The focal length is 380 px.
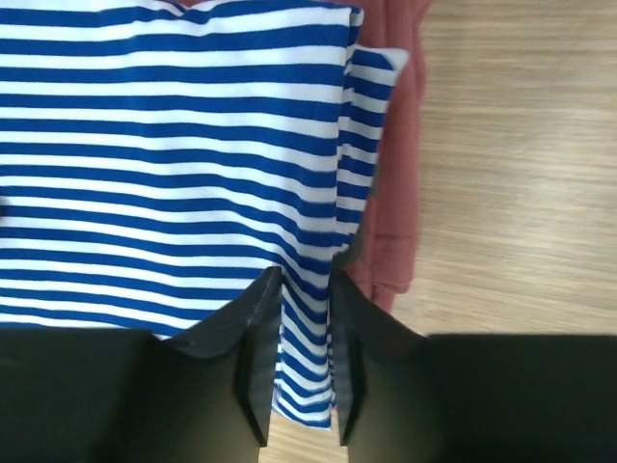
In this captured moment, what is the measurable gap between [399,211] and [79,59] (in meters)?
0.136

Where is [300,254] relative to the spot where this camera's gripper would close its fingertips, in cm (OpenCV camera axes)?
(-0.1, -1.0, -1.9)

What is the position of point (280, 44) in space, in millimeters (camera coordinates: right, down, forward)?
(-9, -54, 108)

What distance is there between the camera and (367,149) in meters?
0.134

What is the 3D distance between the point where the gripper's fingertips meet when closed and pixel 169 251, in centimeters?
5.7

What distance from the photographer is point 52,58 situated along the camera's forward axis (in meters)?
0.140

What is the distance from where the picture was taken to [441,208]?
0.169 metres

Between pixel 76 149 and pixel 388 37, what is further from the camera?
pixel 76 149

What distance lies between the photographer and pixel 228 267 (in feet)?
0.509

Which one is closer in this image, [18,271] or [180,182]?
[180,182]

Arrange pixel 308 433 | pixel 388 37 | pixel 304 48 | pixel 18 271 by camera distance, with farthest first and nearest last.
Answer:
pixel 308 433 > pixel 18 271 > pixel 388 37 > pixel 304 48

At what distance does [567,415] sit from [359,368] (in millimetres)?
39

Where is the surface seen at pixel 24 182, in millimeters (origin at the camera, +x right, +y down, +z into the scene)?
(-124, -21, 162)

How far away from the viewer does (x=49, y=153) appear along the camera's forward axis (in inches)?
6.07

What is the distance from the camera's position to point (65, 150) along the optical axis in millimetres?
152

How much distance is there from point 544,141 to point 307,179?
9.8 cm

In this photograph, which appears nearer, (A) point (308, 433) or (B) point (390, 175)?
(B) point (390, 175)

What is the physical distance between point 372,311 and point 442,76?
104mm

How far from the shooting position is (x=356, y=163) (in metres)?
0.135

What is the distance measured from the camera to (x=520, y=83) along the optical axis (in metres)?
0.142

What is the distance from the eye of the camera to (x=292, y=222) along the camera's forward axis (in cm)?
12.9

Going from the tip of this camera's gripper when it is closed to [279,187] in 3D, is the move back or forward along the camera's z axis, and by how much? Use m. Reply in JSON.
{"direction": "back", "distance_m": 0.022}

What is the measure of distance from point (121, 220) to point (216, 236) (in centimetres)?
4.2

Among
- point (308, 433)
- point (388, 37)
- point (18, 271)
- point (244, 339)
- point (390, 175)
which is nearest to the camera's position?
point (244, 339)

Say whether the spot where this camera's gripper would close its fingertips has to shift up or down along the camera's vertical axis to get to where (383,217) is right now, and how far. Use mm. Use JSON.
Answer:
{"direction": "up", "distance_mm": 24}

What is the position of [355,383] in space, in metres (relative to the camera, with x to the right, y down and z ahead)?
(0.009, 0.029, 0.072)

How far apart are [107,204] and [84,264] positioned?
3.4cm
